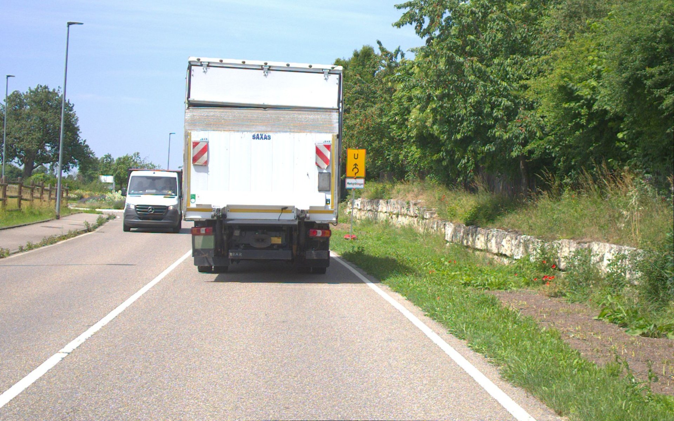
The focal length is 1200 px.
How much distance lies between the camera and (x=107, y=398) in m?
8.90

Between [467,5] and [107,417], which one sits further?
[467,5]

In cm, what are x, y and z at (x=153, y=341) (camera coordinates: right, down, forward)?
(-184, 136, 1220)

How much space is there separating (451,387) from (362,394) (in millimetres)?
866

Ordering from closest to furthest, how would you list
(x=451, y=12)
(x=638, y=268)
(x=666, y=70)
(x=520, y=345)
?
(x=520, y=345) < (x=638, y=268) < (x=666, y=70) < (x=451, y=12)

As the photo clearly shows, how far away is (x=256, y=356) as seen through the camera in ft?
36.5

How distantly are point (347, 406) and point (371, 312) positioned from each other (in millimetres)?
6767

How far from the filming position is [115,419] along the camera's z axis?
8038 millimetres

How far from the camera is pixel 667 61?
18603mm

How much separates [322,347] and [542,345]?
2.16 metres

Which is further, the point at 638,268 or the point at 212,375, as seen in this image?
the point at 638,268

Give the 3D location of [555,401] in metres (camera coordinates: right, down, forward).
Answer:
(1.57, 1.37, 8.53)

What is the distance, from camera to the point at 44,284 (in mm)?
18577

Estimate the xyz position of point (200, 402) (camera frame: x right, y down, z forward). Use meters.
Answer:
(-0.97, 1.42, 8.73)

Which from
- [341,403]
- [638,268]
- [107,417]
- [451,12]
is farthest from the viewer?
[451,12]

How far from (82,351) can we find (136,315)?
330 cm

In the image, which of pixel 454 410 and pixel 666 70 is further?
pixel 666 70

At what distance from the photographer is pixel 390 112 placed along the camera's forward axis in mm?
51195

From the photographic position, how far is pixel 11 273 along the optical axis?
68.5 ft

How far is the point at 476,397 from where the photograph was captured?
9091 mm

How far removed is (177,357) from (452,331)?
146 inches

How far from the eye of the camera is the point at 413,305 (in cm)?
1651

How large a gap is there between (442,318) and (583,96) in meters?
10.5
